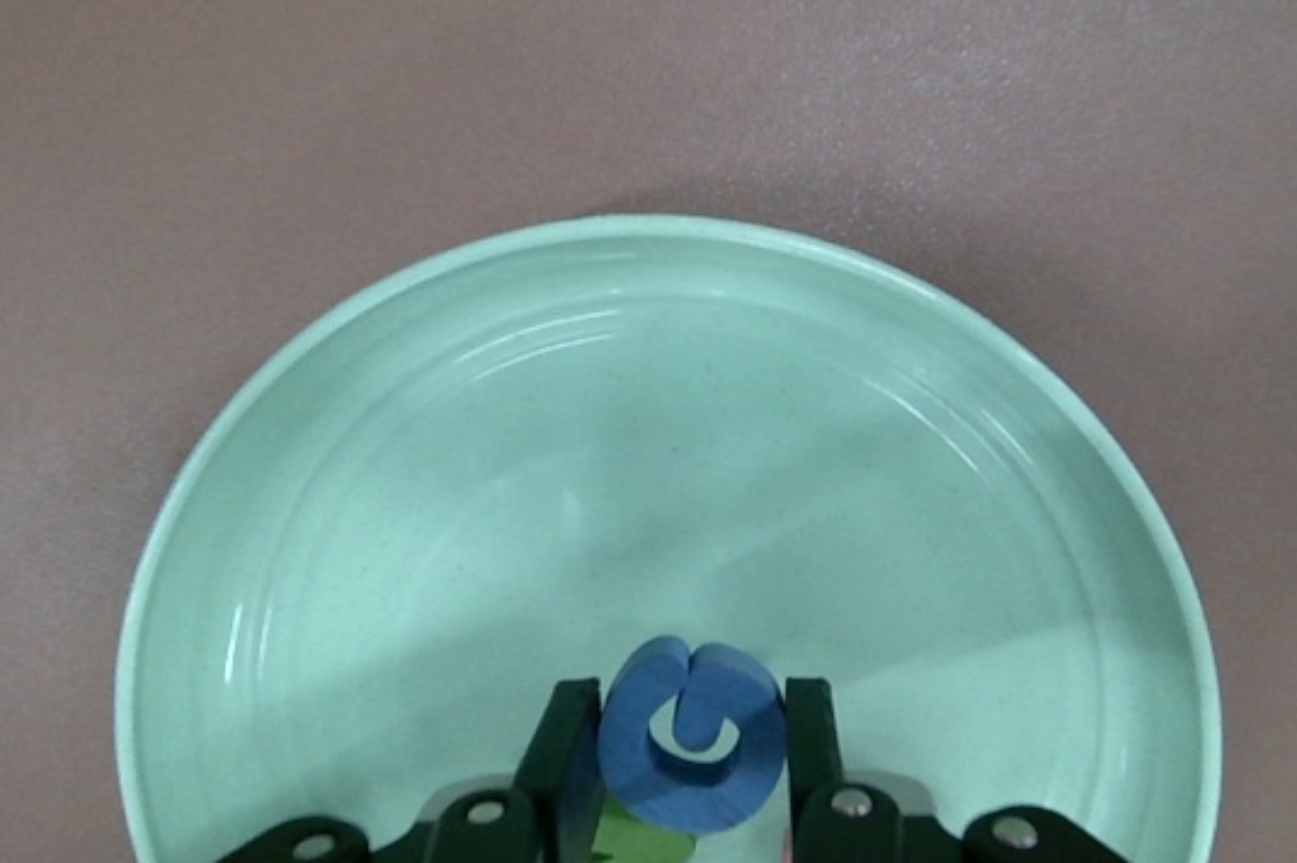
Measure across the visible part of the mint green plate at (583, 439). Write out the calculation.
True size: about 17.7 cm
Edges: (145, 550), (1180, 560)
Apparent size = sqrt((1180 - 145)^2 + (560 - 550)^2) = 1035 px
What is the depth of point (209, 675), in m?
0.177
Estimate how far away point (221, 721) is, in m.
0.180
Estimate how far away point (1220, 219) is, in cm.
17.2
